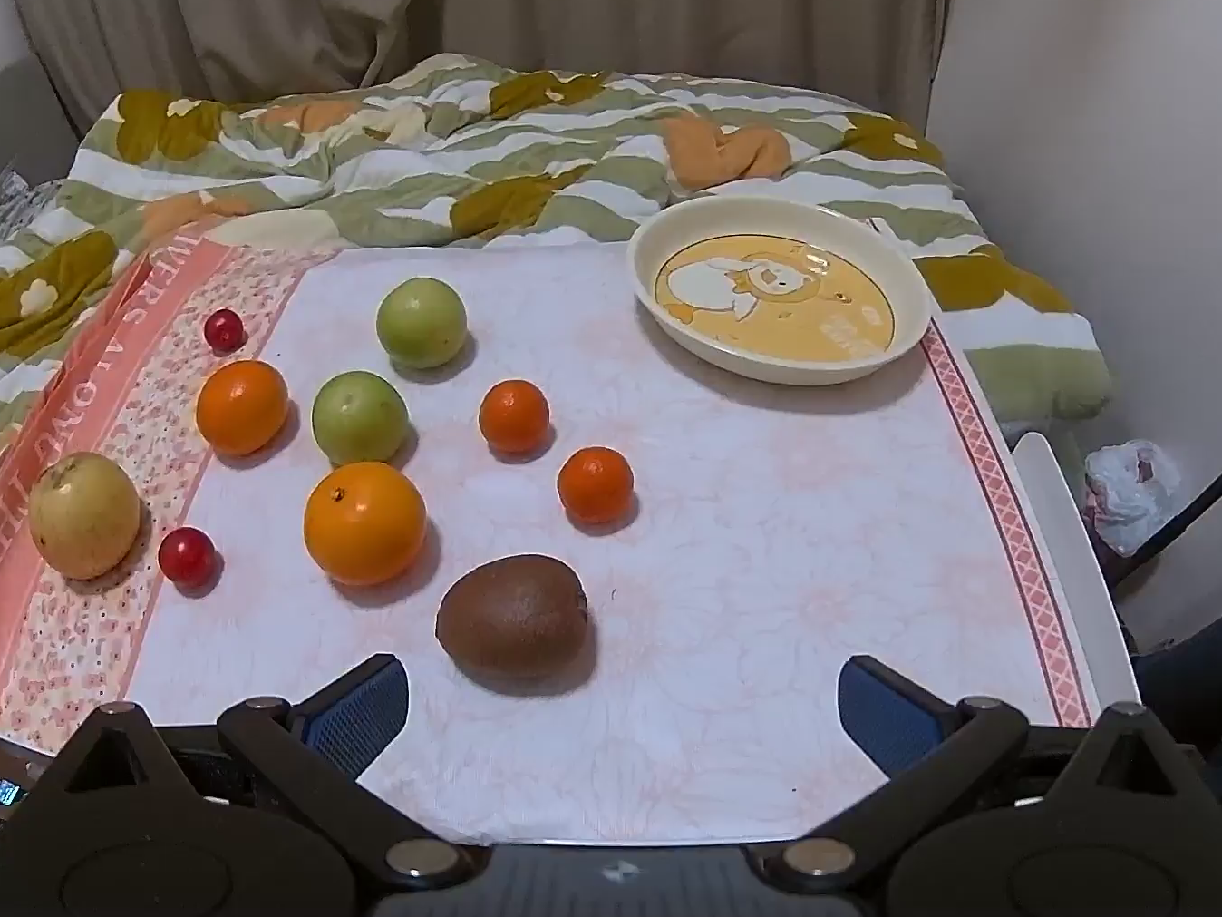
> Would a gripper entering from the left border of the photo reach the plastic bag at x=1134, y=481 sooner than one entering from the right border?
no
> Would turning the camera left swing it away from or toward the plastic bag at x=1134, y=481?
away from
